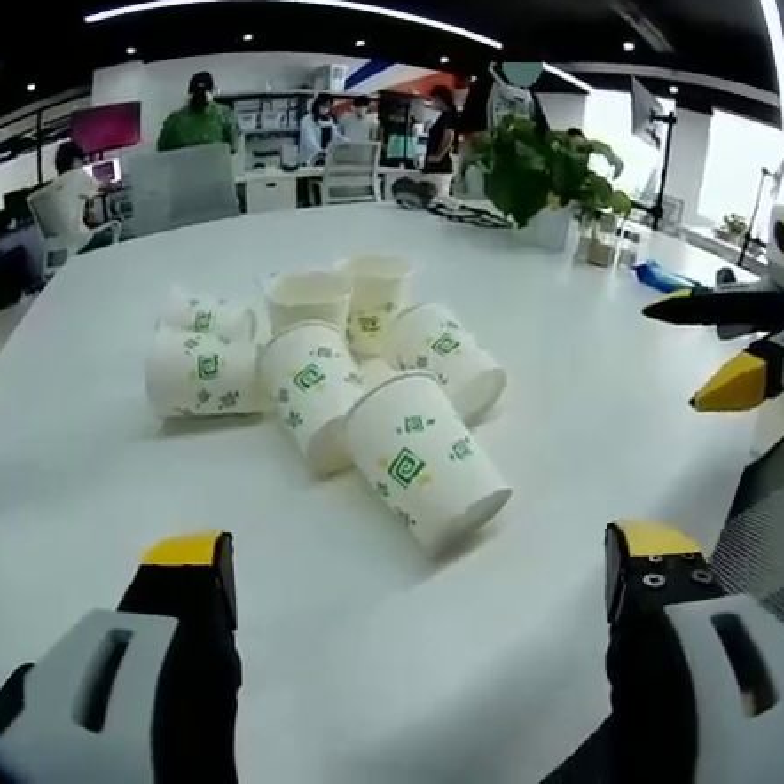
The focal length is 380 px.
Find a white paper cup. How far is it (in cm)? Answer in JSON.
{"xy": [430, 341], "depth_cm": 27.4}
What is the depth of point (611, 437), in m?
0.28
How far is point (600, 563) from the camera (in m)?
0.18
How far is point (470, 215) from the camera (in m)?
1.04
